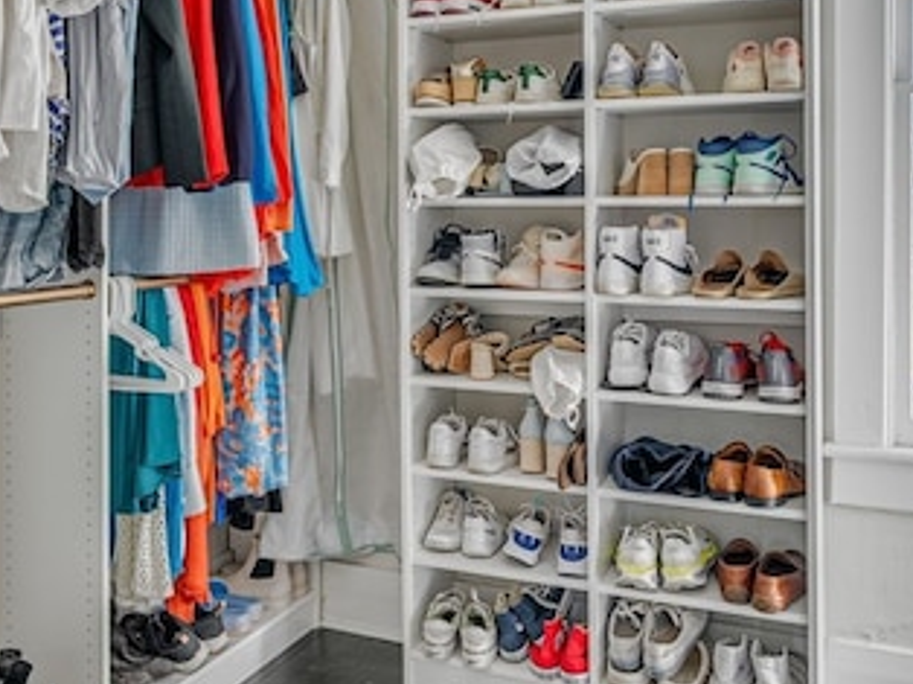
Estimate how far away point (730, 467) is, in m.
2.180
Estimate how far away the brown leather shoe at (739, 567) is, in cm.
218.7
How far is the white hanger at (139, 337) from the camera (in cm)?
207.0
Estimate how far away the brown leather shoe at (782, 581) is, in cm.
213.1
